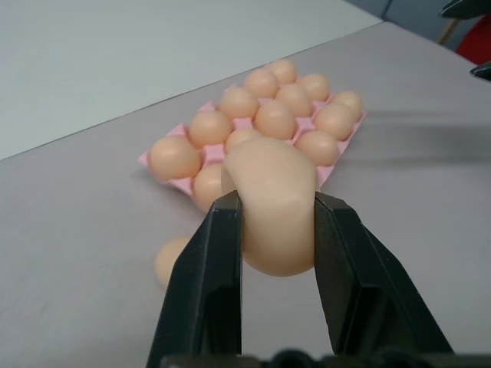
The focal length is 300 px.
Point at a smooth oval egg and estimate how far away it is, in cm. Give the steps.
Position in the image: (317, 145)
Edge pixels: (305, 133), (335, 161)
Size in the image = √((335 − 305)² + (161 − 133)²) = 41 px
True size ≈ 3.6 cm
Distance = focal length × true size / size in the image = 300 × 3.6 / 41 = 26.3 cm
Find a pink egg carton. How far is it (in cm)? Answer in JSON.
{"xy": [213, 153], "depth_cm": 24.7}
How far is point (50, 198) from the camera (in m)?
0.224
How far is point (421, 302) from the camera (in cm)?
6.4
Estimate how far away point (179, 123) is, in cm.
31.1
